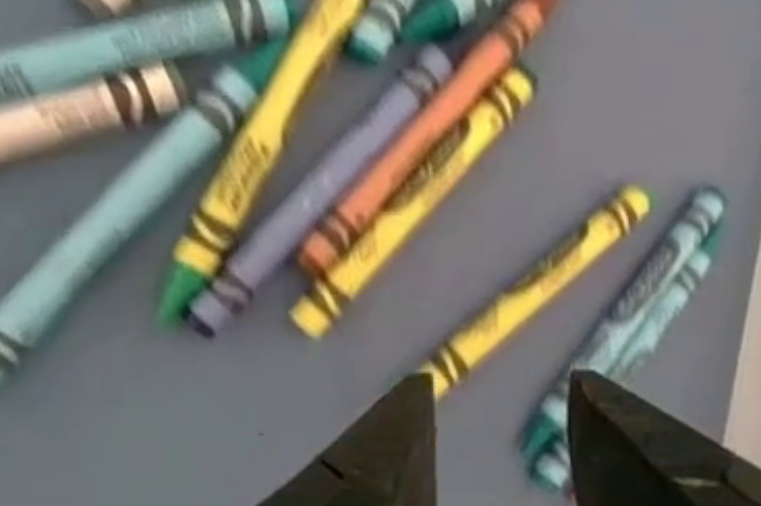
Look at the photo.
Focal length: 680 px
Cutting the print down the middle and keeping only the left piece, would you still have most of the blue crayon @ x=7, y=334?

yes

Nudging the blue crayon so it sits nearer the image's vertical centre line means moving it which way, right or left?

right

